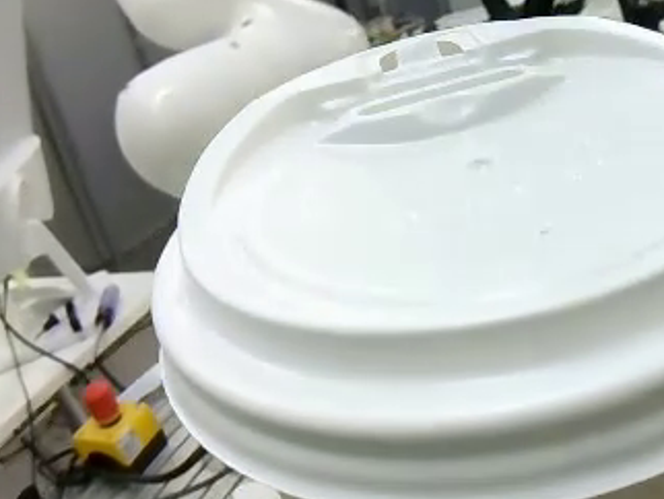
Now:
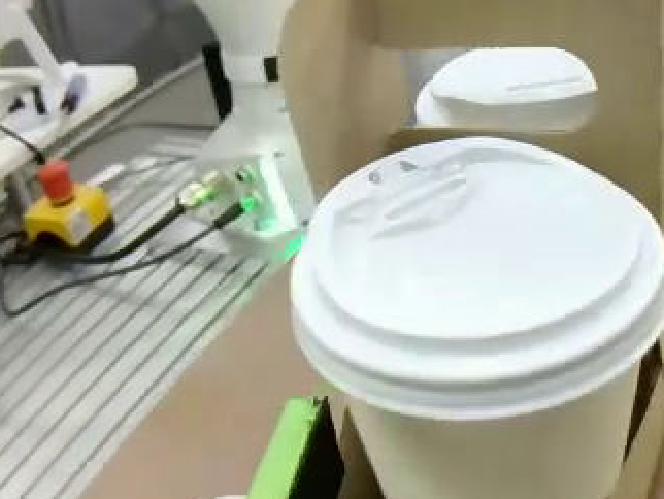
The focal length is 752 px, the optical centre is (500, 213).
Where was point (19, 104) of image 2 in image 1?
[53, 320]
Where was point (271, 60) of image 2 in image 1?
hidden
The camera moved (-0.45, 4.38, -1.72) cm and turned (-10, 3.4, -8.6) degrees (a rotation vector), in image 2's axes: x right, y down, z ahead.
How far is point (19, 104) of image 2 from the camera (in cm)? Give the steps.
In image 1: (53, 320)
Lens distortion: too large to triangulate
Depth by eye ≈ 83.8 cm
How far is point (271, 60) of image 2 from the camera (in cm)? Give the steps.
In image 1: hidden, so can't triangulate
Depth by eye ≈ 66.8 cm
